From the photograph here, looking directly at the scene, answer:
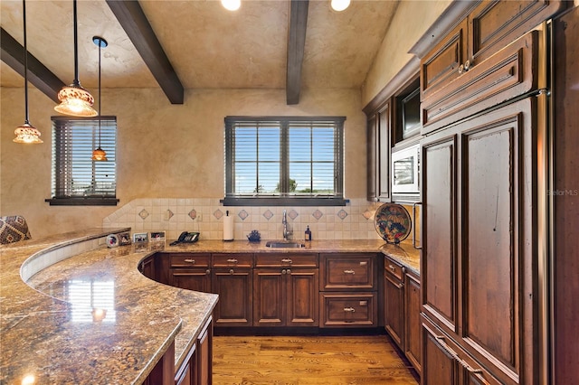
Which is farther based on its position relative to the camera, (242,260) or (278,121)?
(278,121)

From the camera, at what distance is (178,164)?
3412 millimetres

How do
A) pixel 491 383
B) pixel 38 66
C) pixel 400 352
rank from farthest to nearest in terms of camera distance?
pixel 38 66, pixel 400 352, pixel 491 383

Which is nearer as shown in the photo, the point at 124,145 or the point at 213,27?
the point at 213,27

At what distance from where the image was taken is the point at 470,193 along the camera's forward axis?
4.07 feet

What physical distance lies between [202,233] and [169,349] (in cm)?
269

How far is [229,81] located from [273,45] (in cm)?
77

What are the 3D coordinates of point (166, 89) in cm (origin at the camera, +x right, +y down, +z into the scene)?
(-142, -120, 311)

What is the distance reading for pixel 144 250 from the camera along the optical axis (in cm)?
269

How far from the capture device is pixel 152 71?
9.38ft

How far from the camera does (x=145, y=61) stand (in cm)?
273

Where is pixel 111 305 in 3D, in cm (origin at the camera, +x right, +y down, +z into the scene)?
(-83, 53, 125)

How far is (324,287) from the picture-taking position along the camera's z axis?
279 centimetres

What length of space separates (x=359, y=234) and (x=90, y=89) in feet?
12.7

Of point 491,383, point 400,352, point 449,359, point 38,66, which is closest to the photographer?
point 491,383

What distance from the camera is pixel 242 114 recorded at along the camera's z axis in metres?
3.43

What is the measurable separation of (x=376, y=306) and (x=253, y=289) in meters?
1.29

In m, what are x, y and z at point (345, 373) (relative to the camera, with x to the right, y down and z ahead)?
(0.46, 1.50, 2.22)

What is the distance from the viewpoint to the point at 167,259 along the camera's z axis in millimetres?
2809

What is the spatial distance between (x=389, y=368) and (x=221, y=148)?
2916 mm

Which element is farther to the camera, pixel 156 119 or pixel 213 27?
pixel 156 119

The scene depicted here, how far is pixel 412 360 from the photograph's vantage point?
6.96 ft

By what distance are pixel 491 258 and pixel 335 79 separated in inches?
109
